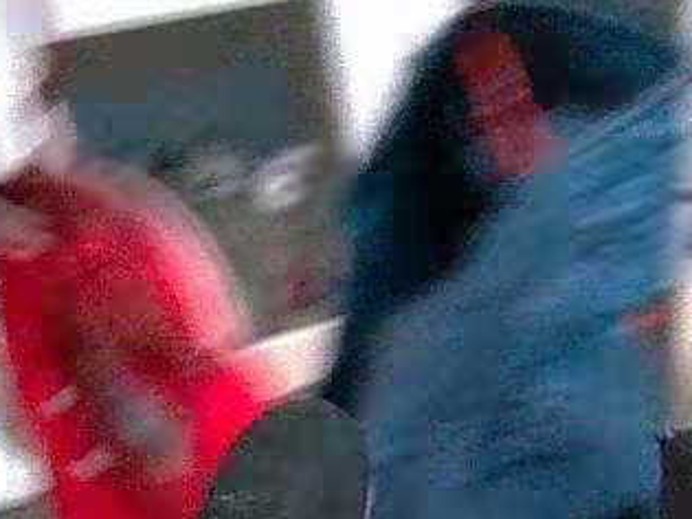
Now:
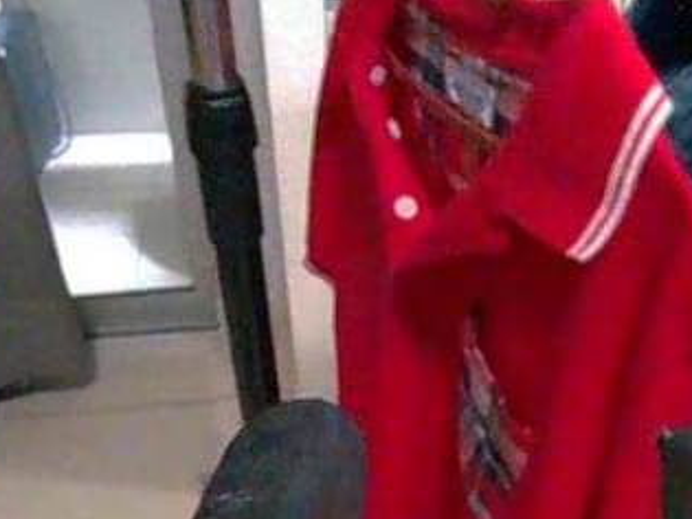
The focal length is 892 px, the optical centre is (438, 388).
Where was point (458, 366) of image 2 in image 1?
out of view
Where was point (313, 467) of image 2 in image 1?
on the gripper
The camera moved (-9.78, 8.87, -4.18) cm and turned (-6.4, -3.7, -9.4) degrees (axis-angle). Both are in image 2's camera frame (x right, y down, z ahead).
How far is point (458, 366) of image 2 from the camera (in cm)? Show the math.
Same point in image 1: out of view, so can't triangulate
Depth by eye ≈ 44.5 cm
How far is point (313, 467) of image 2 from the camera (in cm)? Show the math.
Same point in image 1: it moves with the camera, so can't triangulate
Depth by eye ≈ 8.0 cm
